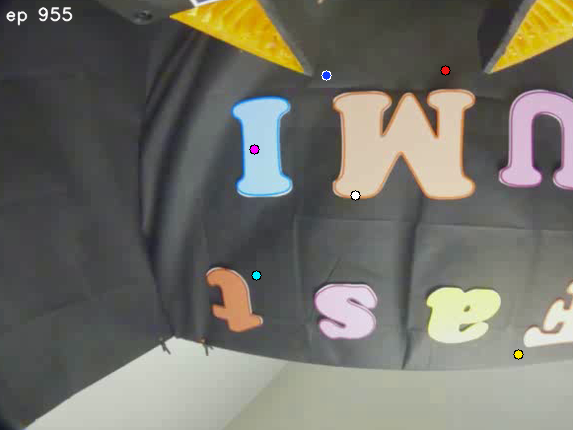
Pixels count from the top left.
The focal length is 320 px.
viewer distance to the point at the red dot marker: 642 mm
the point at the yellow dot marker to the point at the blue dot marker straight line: 1148 mm
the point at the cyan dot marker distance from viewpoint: 968 mm
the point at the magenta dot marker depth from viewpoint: 854 mm
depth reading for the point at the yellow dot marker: 769 mm
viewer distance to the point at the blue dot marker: 749 mm
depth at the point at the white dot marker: 800 mm
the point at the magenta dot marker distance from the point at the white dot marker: 304 mm
